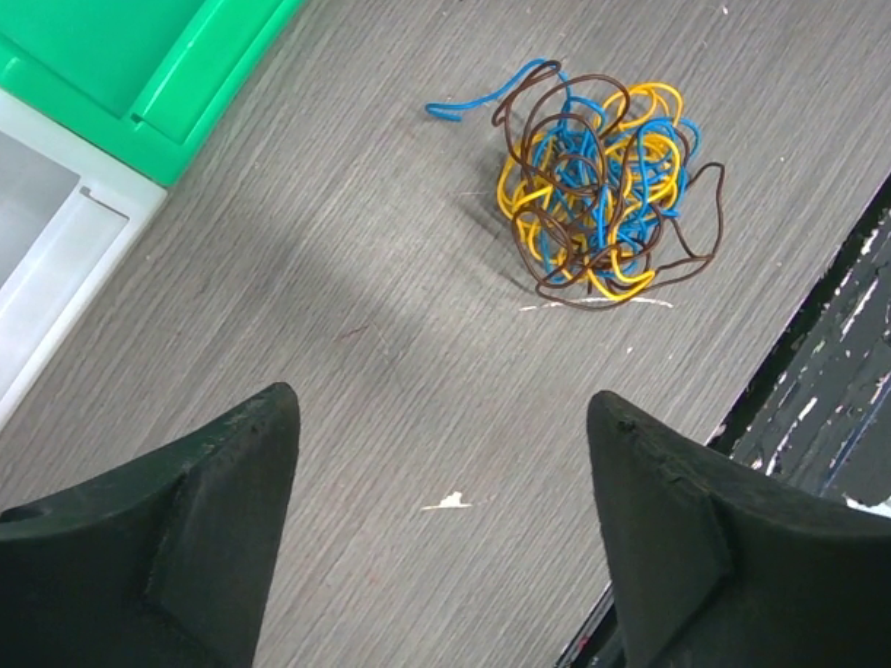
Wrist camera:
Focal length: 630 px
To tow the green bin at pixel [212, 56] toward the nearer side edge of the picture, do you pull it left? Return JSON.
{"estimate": "yes"}
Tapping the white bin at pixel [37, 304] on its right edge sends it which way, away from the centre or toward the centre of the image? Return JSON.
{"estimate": "away from the centre"}
